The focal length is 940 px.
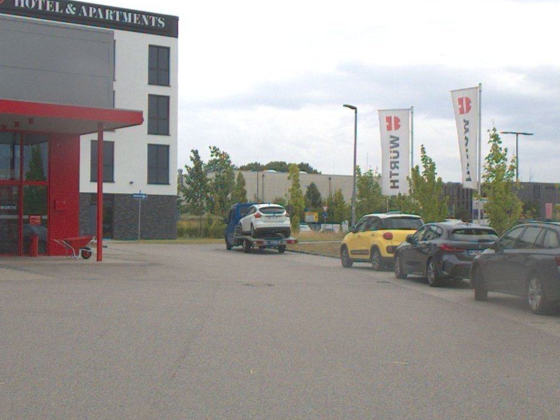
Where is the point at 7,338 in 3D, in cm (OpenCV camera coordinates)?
(-330, 148, 1130)

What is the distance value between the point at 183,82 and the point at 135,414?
194 feet

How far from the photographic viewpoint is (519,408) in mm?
7595

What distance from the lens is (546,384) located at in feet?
28.4

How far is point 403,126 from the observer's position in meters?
44.6

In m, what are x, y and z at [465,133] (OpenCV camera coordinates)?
(7.62, -2.98, 38.59)

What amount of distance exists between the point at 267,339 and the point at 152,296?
606 centimetres

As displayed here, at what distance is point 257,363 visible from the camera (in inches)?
382

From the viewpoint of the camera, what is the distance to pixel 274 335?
1202 centimetres

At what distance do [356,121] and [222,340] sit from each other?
91.9ft

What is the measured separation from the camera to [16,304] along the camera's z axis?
50.2 ft

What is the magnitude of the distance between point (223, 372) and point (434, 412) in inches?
97.5

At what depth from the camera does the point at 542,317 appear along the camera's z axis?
14921mm

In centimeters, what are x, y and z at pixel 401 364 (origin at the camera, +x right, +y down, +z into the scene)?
(127, 153, 982)

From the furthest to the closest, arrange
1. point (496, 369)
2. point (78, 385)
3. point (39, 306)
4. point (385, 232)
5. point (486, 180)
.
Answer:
1. point (486, 180)
2. point (385, 232)
3. point (39, 306)
4. point (496, 369)
5. point (78, 385)

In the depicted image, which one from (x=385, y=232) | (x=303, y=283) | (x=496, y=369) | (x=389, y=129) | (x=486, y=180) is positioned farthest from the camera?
(x=389, y=129)

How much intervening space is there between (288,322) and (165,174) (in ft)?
168

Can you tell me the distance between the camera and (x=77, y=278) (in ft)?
69.5

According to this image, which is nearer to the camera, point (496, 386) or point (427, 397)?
point (427, 397)

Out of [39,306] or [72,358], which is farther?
[39,306]

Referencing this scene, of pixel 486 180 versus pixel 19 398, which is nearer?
pixel 19 398

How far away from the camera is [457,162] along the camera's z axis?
39.0 metres

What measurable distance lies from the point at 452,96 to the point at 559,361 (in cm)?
2963
